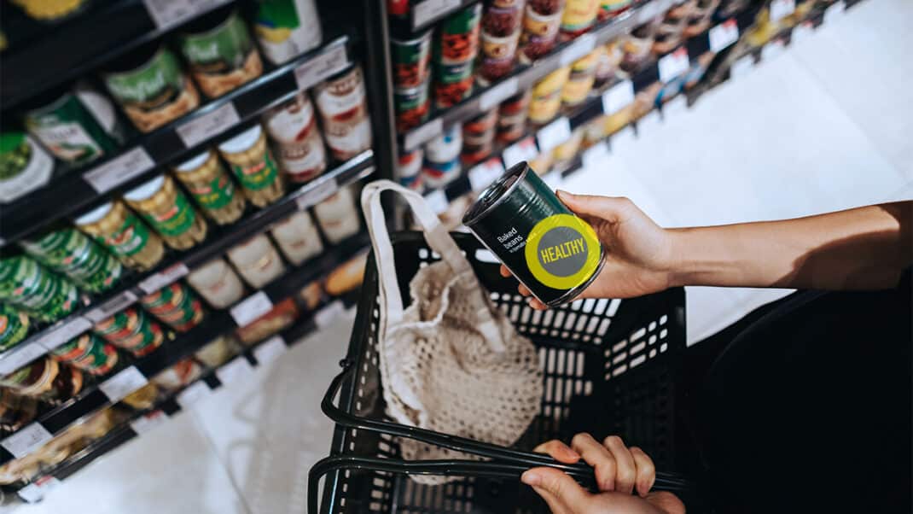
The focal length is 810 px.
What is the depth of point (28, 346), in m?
0.849
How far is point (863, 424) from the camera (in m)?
0.625
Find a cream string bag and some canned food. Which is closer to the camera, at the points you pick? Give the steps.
Cream string bag: at (446, 344), depth ≈ 90.3 cm
Canned food: at (536, 236), depth ≈ 68.5 cm
Comparison: 68.5 < 90.3
Closer: canned food
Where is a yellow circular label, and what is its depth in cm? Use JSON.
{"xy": [562, 251], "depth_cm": 69.8}
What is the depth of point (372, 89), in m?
0.870
